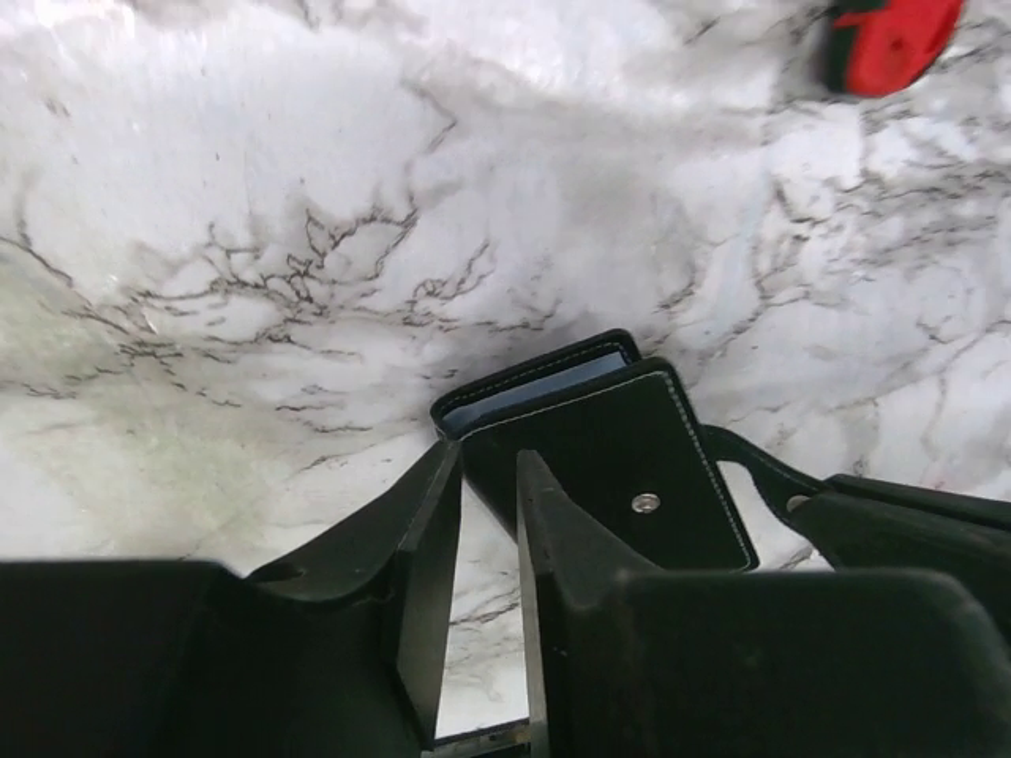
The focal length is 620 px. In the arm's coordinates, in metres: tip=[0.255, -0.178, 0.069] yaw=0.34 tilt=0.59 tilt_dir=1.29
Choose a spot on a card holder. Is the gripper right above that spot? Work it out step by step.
Card holder: pixel (605, 414)
Going straight down, the gripper lands at: (424, 378)
Offset right in the picture ≈ 0.040 m
Offset up in the picture ≈ 0.001 m
Picture right, in the arm's axes = (cos(yaw), sin(yaw)) = (cos(0.34), sin(0.34)) = (0.943, 0.333)
Picture up, in the arm's axes = (-sin(yaw), cos(yaw)) = (-0.333, 0.943)
Move = offset right × picture right + offset up × picture up = 0.040 × (0.943, 0.333) + 0.001 × (-0.333, 0.943) = (0.037, 0.014) m
Goal = tip + move = (0.255, -0.178) + (0.037, 0.014) = (0.292, -0.164) m
Length of the move = √(0.037² + 0.014²) = 0.040 m
Lined up (within 0.02 m)? 0.040 ≥ 0.02, so no
